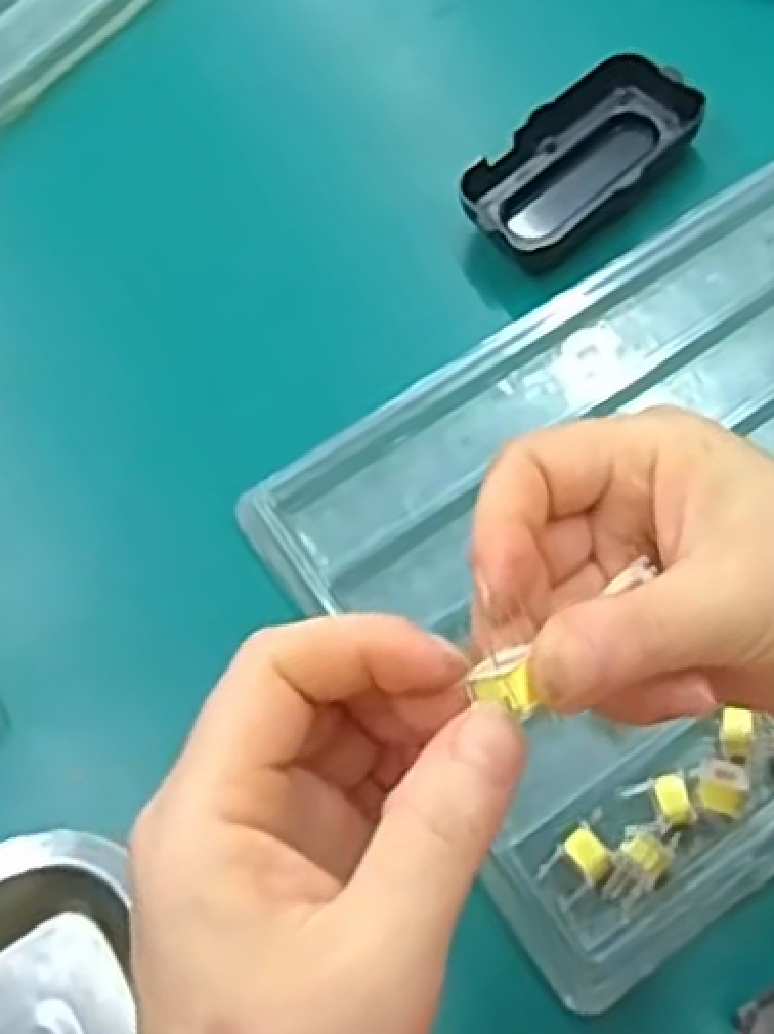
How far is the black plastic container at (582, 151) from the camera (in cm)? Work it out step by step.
Opposite edges: (490, 240), (679, 76)
True size ≈ 10.7 cm
Size in the image = √((679 − 490)² + (240 − 76)²) = 250 px
Focal length ≈ 1240 px
Depth = focal length × true size / size in the image = 1240 × 10.7 / 250 = 53.1 cm
